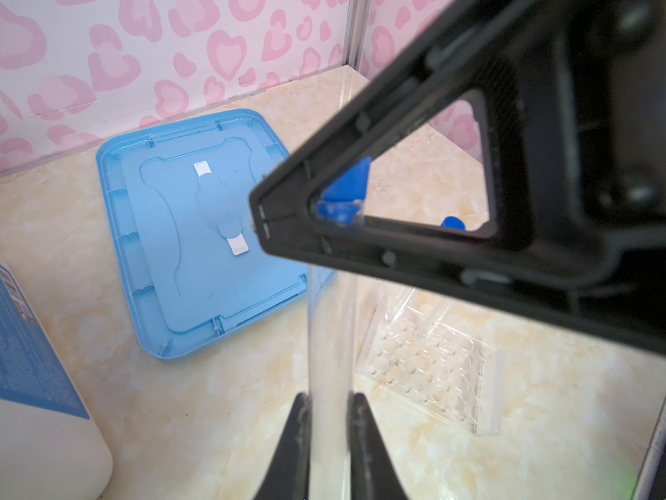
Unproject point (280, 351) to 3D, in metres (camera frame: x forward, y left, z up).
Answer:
(0.293, 0.055, -0.099)

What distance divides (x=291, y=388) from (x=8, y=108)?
487 mm

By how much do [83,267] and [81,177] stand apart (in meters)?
0.14

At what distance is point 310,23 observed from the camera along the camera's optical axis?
0.55 metres

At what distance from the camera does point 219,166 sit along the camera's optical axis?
0.41m

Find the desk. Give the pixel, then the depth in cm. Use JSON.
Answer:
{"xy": [207, 411], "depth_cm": 25.8}

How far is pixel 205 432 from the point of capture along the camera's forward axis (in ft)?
0.82

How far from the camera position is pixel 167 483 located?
0.23 meters

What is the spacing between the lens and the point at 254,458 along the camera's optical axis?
244 millimetres

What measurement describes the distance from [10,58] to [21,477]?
44.2 centimetres

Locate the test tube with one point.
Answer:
[329,329]

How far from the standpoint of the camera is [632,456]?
284mm

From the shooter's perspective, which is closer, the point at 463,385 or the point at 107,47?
the point at 463,385

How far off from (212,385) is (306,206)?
0.27 metres

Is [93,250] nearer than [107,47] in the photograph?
Yes

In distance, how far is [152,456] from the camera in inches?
9.30

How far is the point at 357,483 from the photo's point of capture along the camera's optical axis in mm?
62

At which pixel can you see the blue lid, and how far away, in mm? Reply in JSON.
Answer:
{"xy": [199, 217], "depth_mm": 359}

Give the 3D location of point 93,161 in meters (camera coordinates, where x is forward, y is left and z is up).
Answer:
(0.393, 0.342, 0.118)
